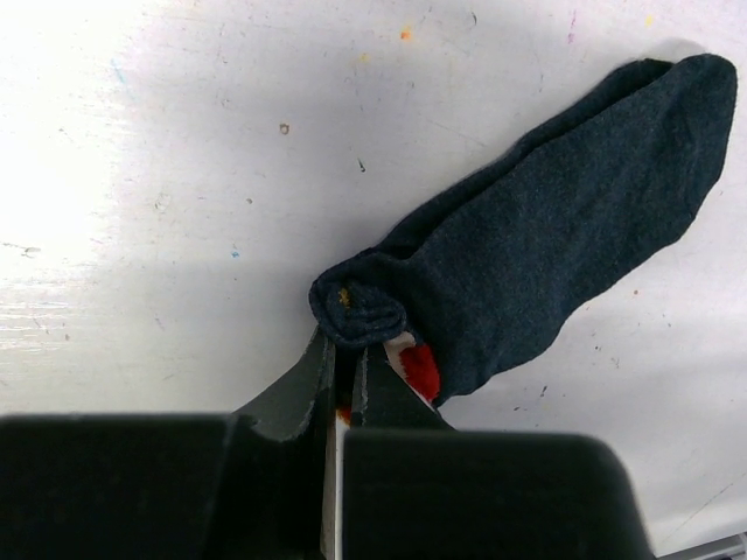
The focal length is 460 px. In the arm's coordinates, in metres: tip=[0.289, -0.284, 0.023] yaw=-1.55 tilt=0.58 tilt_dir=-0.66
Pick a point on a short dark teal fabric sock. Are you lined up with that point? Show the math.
Short dark teal fabric sock: pixel (483, 273)
Spot straight below the gripper: (339, 316)
Gap right in the image ≈ 0.047 m
Gap up in the image ≈ 0.015 m
Image right, in the arm's axes = (cos(yaw), sin(yaw)) = (cos(-1.55), sin(-1.55)) = (0.021, -1.000)
Image up, in the arm's axes = (-sin(yaw), cos(yaw)) = (1.000, 0.021)
Move = gap right · image right + gap up · image up = 0.047 · (0.021, -1.000) + 0.015 · (1.000, 0.021) = (0.016, -0.047) m
Goal = tip + move = (0.289, -0.284) + (0.016, -0.047) = (0.305, -0.331) m
Length of the move = √(0.016² + (-0.047)²) = 0.050 m
Lined up (within 0.02 m)? 0.050 ≥ 0.02, so no
